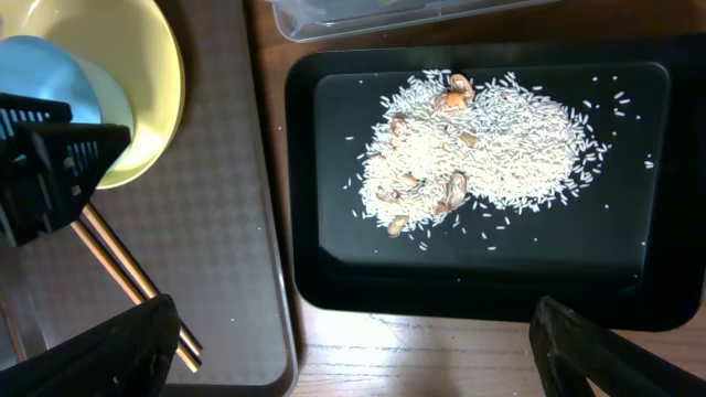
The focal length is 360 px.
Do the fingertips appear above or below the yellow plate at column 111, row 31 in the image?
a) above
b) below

b) below

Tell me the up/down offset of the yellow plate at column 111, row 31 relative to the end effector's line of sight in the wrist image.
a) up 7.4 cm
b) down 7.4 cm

a) up 7.4 cm

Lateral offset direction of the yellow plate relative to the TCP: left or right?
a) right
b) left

b) left

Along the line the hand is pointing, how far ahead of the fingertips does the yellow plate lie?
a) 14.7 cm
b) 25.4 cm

b) 25.4 cm

